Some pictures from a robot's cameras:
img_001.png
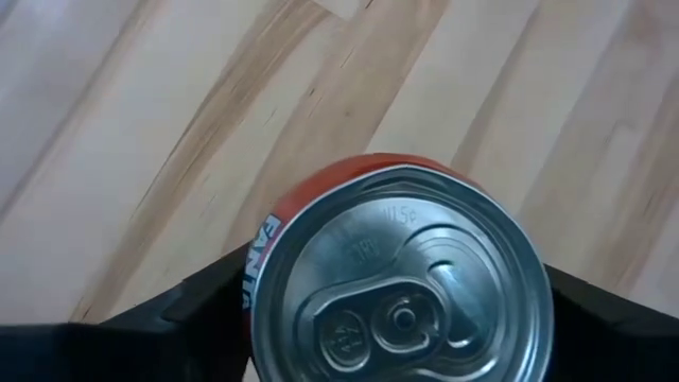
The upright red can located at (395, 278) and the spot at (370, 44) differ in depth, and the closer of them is the upright red can located at (395, 278).
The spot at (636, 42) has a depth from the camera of 8 in.
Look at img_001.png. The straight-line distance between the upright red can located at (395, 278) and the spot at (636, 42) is 9 in.
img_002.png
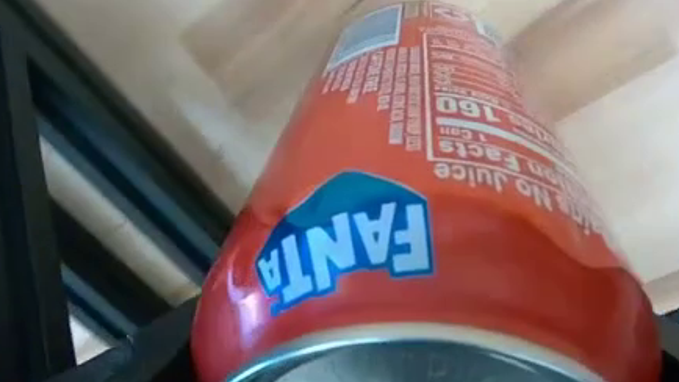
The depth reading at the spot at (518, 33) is 6 in.
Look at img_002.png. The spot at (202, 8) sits 6 in from the camera.
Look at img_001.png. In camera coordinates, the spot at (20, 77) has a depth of 7 in.
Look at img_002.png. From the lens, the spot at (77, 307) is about 8 in away.
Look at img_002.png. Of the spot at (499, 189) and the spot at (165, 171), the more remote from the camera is the spot at (165, 171).
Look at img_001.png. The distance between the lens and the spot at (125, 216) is 7 in.
